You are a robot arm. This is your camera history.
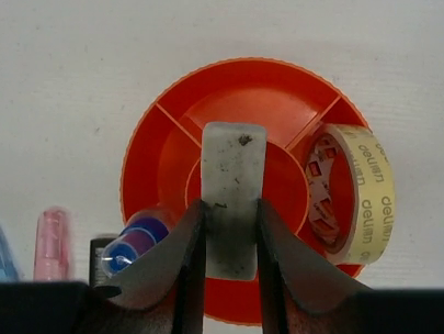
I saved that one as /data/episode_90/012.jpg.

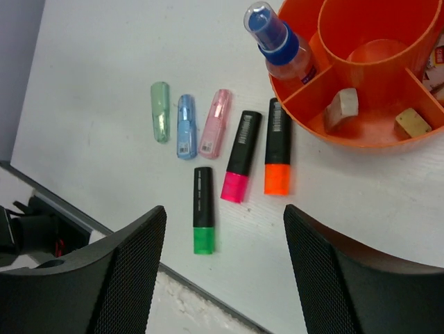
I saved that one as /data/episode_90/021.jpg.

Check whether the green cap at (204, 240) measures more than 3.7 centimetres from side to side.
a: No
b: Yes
a: No
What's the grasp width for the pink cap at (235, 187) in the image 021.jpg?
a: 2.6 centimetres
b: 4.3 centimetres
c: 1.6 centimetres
a: 2.6 centimetres
